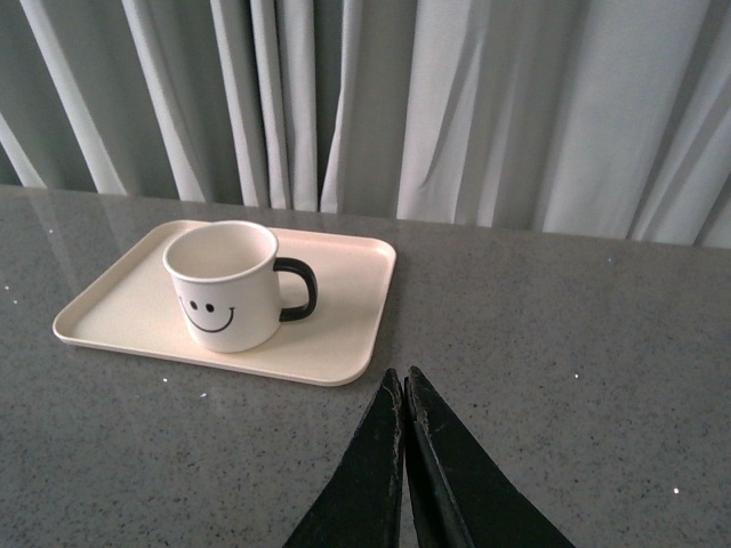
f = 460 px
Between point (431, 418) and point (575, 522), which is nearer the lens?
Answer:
Point (431, 418).
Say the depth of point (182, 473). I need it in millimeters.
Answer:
314 mm.
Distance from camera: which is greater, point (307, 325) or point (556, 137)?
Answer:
Point (556, 137).
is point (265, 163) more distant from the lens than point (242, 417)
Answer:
Yes.
